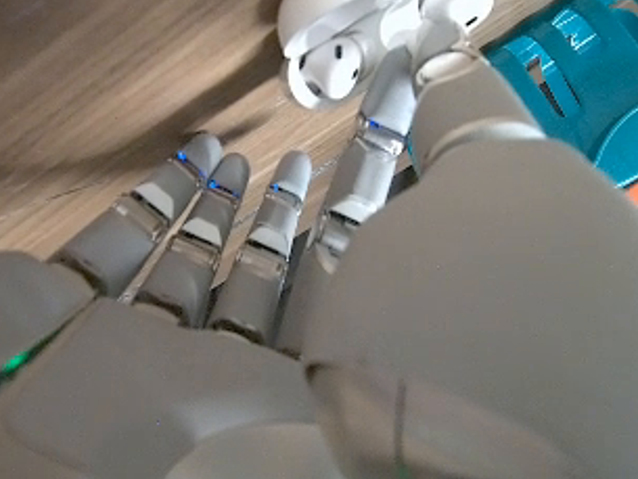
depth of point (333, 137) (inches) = 11
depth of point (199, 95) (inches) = 6
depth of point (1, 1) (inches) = 3
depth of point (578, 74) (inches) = 11
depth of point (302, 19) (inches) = 5
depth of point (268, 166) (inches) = 10
